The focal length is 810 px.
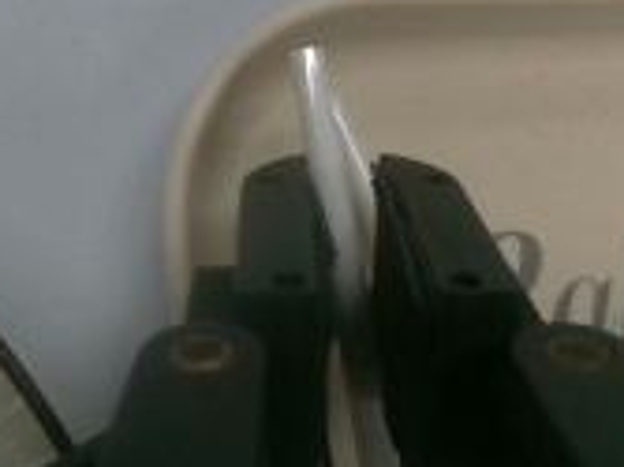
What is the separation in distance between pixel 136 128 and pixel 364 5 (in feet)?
0.125

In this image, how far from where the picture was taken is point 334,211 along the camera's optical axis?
0.095 meters

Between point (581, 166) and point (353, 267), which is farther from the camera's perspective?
point (581, 166)

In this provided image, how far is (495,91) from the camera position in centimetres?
13.3

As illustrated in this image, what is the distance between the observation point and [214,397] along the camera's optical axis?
0.065 m

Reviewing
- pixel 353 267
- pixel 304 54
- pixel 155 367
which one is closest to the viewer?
pixel 155 367

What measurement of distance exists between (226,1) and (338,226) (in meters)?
0.049

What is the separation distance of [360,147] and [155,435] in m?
0.064

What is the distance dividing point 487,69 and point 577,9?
0.018 m

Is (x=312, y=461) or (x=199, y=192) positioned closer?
(x=312, y=461)

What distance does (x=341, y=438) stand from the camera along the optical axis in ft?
0.324

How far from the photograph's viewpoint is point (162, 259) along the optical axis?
0.114 metres

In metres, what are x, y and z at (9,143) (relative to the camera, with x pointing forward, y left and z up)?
(0.111, 0.042, 0.013)

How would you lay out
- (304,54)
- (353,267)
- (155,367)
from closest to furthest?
(155,367) → (353,267) → (304,54)

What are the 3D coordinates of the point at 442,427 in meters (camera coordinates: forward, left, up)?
(0.079, -0.012, -0.018)

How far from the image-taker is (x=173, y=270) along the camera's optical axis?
4.26 inches

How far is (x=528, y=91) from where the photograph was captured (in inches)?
5.32

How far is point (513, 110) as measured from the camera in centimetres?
13.4

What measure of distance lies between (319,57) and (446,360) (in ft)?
0.189

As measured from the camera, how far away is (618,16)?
13.8 centimetres

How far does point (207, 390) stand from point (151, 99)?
63 mm

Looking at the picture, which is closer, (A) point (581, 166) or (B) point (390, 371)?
(B) point (390, 371)

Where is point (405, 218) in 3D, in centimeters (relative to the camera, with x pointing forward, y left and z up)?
(8.7, -1.0, 0.2)
